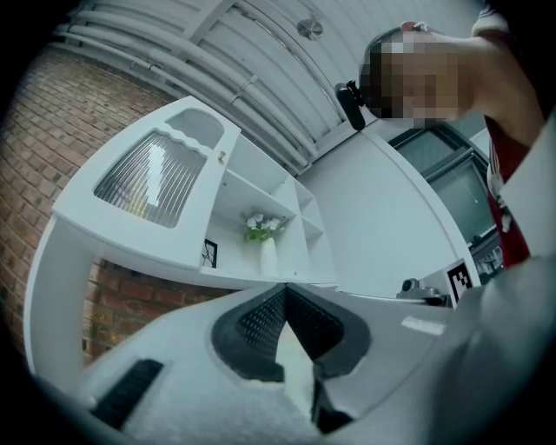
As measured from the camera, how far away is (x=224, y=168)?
0.364 meters

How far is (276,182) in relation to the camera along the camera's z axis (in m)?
0.843

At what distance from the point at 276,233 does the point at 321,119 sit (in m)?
1.540

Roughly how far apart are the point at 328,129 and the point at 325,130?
0.154ft

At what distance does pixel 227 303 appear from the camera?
0.075m

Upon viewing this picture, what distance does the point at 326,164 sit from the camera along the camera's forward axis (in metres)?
1.466

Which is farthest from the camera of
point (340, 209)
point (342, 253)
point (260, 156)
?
point (340, 209)

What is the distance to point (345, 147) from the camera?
4.432ft

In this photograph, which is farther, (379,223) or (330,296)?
(379,223)

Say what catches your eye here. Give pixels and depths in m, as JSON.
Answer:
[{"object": "small knob", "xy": [222, 156], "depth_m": 0.362}]

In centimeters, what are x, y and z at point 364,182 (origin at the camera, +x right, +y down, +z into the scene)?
(76.8, -35.4, 105.0)

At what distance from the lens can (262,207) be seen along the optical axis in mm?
568

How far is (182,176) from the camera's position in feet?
0.860

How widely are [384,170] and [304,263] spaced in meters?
1.112

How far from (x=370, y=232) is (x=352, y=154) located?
3.002 feet

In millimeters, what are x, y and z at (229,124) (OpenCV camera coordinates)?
(-230, -441, 499)

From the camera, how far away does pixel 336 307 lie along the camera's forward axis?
69 mm

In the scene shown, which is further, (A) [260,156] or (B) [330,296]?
(A) [260,156]
